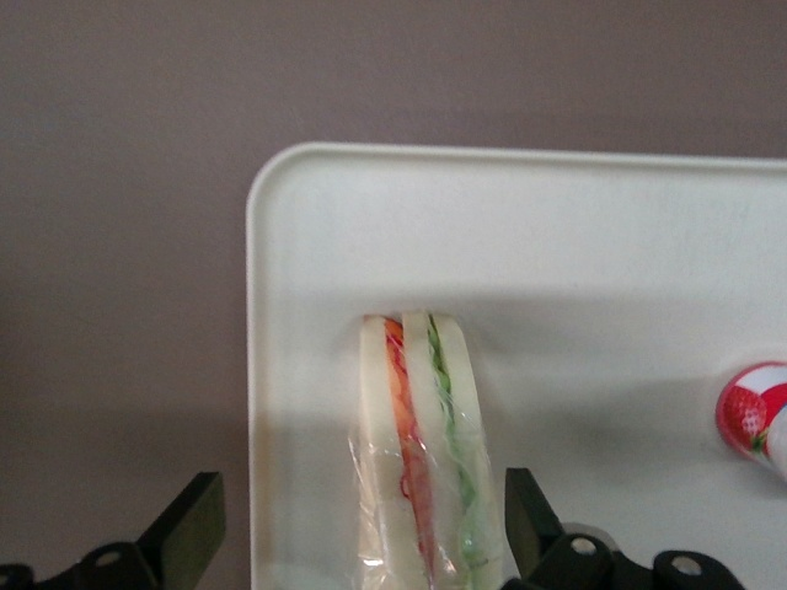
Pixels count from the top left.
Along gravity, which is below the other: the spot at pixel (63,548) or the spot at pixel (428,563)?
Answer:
The spot at pixel (63,548)
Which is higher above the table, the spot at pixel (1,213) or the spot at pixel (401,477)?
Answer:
The spot at pixel (401,477)
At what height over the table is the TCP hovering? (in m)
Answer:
0.079 metres
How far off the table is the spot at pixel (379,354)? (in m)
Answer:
0.036 metres
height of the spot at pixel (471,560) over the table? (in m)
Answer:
0.083 metres
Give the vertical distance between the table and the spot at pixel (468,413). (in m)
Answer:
0.061 metres
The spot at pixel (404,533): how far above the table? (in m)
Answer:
0.081 metres
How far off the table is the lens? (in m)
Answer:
0.232 metres
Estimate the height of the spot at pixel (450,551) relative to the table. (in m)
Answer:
0.083 metres
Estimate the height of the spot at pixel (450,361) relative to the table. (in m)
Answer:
0.042 metres
